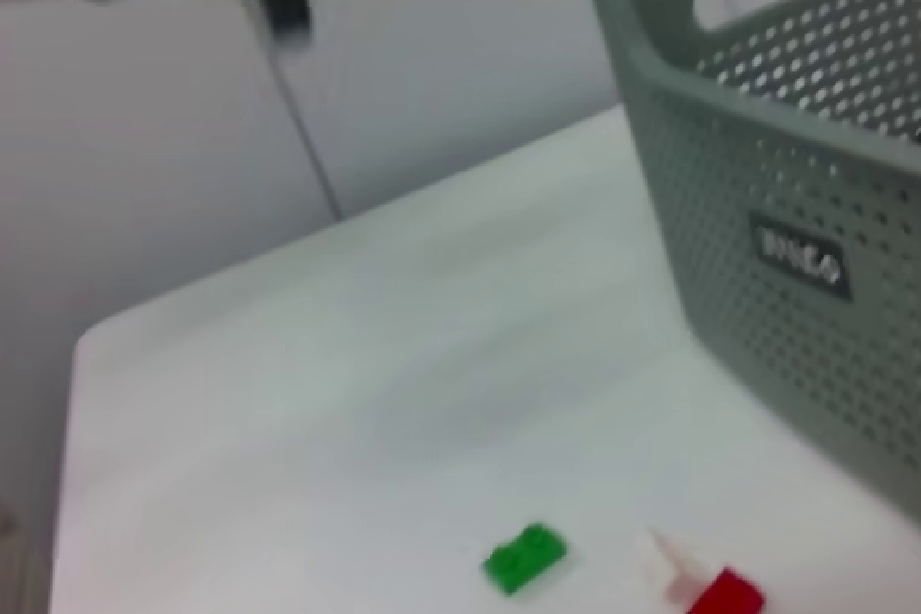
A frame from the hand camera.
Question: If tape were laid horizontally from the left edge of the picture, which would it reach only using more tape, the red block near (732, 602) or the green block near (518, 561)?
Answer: the red block

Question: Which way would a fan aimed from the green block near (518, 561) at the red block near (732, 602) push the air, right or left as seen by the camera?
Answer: right

